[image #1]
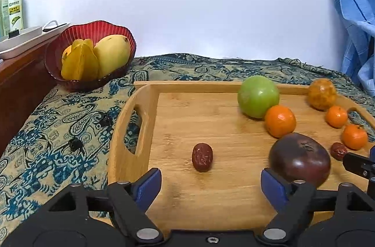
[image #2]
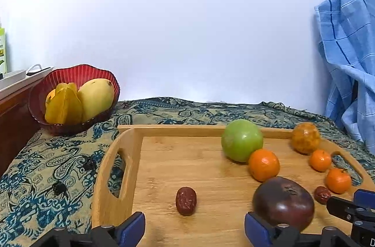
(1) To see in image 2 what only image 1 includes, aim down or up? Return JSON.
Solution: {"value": "down"}
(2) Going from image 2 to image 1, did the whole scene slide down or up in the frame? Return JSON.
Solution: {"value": "up"}
